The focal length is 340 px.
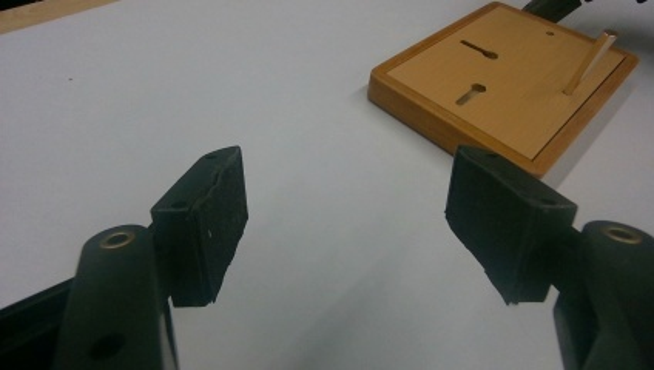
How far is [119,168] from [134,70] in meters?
0.104

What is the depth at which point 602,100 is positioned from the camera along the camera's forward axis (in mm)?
227

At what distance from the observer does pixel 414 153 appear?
0.212m

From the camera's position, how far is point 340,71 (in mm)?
265

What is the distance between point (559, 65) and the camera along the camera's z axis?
0.248 m

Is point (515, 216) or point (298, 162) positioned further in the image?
point (298, 162)

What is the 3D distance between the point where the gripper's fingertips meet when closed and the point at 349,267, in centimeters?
7.0

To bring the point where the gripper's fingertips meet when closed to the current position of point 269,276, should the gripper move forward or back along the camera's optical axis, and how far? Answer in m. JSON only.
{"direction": "forward", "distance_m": 0.049}

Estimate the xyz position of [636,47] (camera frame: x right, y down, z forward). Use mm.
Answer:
(287, -128, 309)

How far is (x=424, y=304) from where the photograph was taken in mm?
152

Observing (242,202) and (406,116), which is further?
(406,116)

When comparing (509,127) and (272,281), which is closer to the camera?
(272,281)

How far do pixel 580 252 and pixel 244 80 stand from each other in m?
0.236

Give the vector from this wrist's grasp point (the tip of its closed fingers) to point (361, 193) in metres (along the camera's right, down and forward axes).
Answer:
(0.015, 0.009, 0.083)

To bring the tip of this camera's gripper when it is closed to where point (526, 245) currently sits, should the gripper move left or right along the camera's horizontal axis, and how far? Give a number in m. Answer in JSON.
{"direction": "right", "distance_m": 0.041}

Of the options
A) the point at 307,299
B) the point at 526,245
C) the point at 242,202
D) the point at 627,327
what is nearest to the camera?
the point at 627,327

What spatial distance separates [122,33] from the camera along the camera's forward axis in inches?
11.39

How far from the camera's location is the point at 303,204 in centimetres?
18.3

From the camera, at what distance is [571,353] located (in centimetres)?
6.3

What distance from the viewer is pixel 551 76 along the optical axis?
23.8cm

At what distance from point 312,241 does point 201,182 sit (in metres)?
0.094

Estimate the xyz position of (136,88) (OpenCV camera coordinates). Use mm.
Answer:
(-139, -70, 242)

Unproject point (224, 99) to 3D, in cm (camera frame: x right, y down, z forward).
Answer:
(-7.3, -6.1, 23.8)

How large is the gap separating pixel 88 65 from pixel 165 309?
0.906ft

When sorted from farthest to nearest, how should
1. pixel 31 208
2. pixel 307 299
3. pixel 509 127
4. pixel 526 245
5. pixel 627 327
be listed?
pixel 509 127, pixel 31 208, pixel 307 299, pixel 526 245, pixel 627 327

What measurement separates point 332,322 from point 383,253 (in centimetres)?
4.2

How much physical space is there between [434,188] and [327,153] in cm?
6.7
